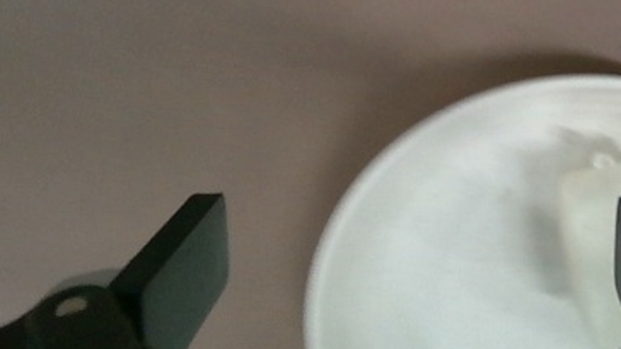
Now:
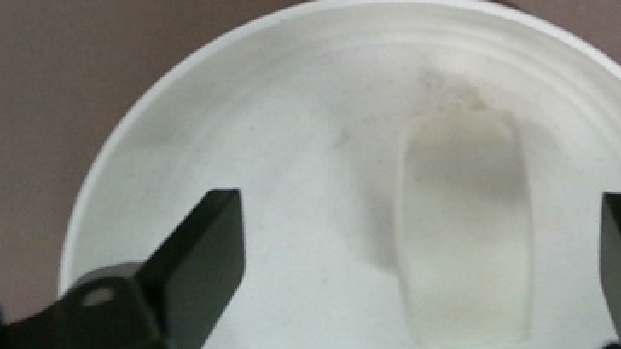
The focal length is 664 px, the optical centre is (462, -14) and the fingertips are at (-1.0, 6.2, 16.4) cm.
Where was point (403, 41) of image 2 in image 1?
[548, 111]
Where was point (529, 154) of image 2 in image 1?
out of view
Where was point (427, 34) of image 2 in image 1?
[567, 104]
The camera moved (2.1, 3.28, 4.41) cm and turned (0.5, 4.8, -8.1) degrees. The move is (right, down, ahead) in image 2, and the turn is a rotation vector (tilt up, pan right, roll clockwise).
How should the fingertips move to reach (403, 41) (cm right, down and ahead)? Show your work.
Match in image 1: (548, 111)
Lens distortion: small
Without the rotation = (548, 111) rotated by (-0.5, -4.8, 8.1) degrees = (473, 123)
Disparity in y = 123 - 41 = 82 px
Pixels from centre = 123 - (-14) = 137 px
Depth = (focal length * move down - pixels from centre * move ahead) / disparity = (664 * 3.28 - 137 * 4.41) / 82 = (2177.92 - 604.17) / 82 = 1573.75 / 82 = 19.2 cm
Right of the camera = (x - centre x) * depth / focal length = (403 - 462) * 19.2 / 664 = -1.7 cm
Down from the camera = (y - centre y) * depth / focal length = (41 - (-14)) * 19.2 / 664 = 1.6 cm
From the fingertips = (right, down, depth) - fingertips = (-1.7, 1.6, 19.2) - (-1.0, 6.2, 16.4) = (-0.7, -4.6, 2.8) cm
Is that point where the fingertips would close? no
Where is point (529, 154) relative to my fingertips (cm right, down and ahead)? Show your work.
Match in image 1: out of view, so can't triangulate
Estimated depth: about 20.3 cm
Right of the camera = (x - centre x) * depth / focal length = (529 - 462) * 20.3 / 664 = 2.0 cm
Down from the camera = (y - centre y) * depth / focal length = (154 - (-14)) * 20.3 / 664 = 5.1 cm
From the fingertips = (right, down, depth) - fingertips = (2.0, 5.1, 20.3) - (-1.0, 6.2, 16.4) = (3.0, -1.1, 3.9) cm
Is that point where the fingertips would close? no
